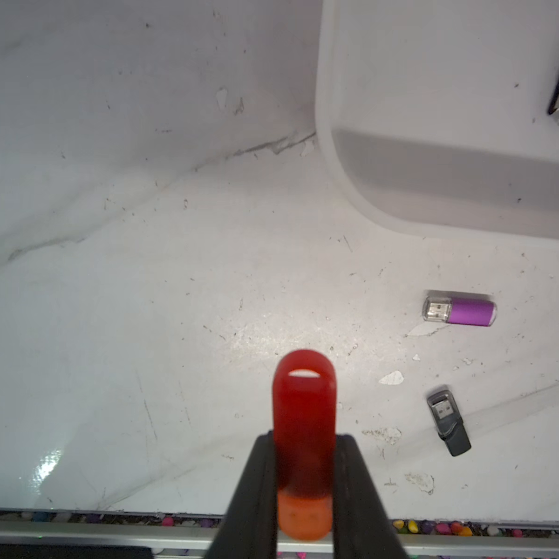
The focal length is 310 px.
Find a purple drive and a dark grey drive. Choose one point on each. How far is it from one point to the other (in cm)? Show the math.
Purple drive: pixel (471, 313), depth ~ 21.8 cm
Dark grey drive: pixel (451, 425), depth ~ 23.9 cm
Offset in the image plane ~ 8.3 cm
Depth offset = 23.9 - 21.8 = 2.1 cm
Distance = sqrt(offset in the image plane**2 + depth offset**2) = sqrt(8.3**2 + 2.1**2) = 8.6 cm
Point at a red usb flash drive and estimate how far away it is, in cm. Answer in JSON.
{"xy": [303, 412], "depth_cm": 8.1}
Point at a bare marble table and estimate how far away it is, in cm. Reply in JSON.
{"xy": [64, 290], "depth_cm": 20.3}
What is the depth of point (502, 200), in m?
0.205
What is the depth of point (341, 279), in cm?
21.3
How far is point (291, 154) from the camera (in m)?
0.192
